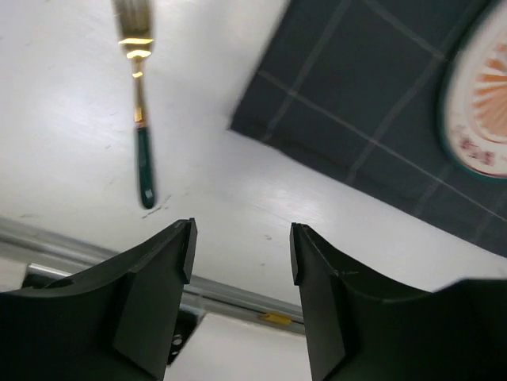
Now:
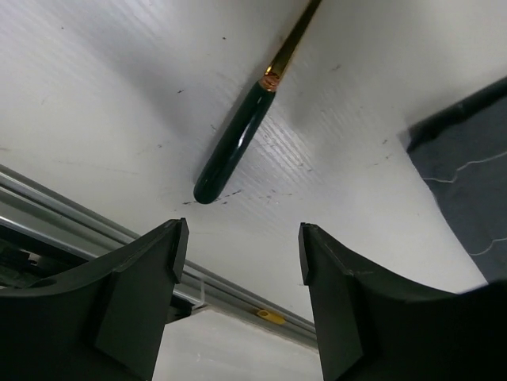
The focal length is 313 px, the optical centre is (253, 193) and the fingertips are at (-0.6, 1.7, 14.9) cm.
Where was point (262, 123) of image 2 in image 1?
[153, 147]
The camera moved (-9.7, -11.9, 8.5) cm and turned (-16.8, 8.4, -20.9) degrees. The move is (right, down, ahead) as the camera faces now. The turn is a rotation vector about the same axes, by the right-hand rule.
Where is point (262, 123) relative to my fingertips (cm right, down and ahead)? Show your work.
In image 1: (153, 147)
Lens distortion: small
Without the rotation = (153, 147) rotated by (16.8, -8.4, 20.9) degrees = (132, -8)
Parallax in y = -8 - 123 = -131 px
Pixels from centre = -8 - 193 = -201 px
Depth = (focal length * move down - pixels from centre * move ahead) / parallax = (313 * (-11.9) - (-201) * 8.5) / (-131) = (-3724.7 - (-1708.5)) / (-131) = -2016.2 / (-131) = 15.4 cm
Right of the camera = (x - centre x) * depth / focal length = (262 - 253) * 15.4 / 313 = 0.4 cm
Down from the camera = (y - centre y) * depth / focal length = (123 - 193) * 15.4 / 313 = -3.4 cm
Offset = (right, down, depth) - fingertips = (0.4, -3.4, 15.4) - (-0.6, 1.7, 14.9) = (1.0, -5.1, 0.5) cm
Between the fingers? no
